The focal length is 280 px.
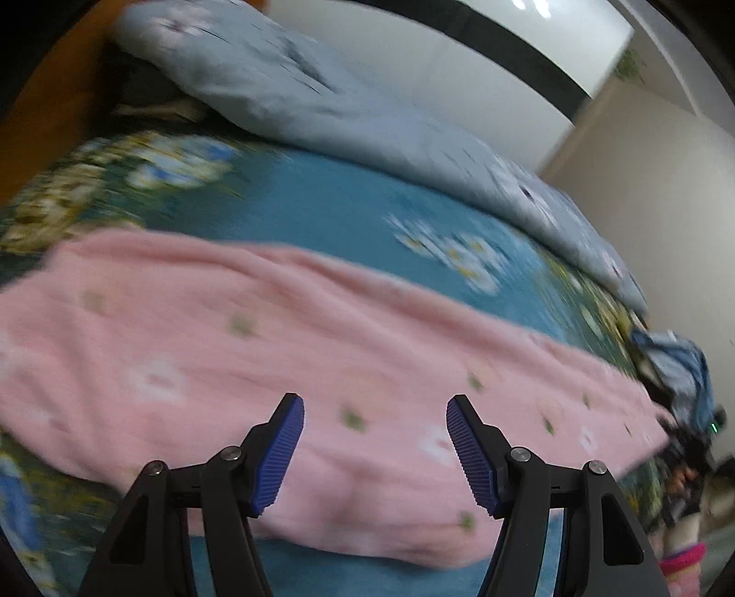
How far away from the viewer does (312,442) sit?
15.8cm

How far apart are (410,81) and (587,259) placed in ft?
4.564

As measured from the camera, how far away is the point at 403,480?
0.520 ft

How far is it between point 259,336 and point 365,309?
9.2cm

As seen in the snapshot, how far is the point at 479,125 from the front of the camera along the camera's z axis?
4.505ft

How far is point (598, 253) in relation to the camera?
2.168 ft

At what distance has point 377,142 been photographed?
0.461 metres

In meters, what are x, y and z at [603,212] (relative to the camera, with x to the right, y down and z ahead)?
(2.284, -1.096, 1.928)

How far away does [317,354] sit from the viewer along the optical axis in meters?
0.202

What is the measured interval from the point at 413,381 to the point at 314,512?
125 millimetres

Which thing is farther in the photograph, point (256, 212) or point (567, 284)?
point (567, 284)

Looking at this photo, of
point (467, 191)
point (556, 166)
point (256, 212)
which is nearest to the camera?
point (256, 212)

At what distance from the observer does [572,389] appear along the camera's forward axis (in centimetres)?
29.2

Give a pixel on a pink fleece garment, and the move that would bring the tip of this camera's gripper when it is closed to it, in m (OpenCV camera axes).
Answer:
[276,349], offset (-0.068, -0.016, 0.061)

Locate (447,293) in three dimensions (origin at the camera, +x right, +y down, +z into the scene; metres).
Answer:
(0.096, -0.038, 0.349)

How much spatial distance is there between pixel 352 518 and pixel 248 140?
57.9cm

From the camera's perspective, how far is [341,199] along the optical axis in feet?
1.275

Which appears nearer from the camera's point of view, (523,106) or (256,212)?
(256,212)
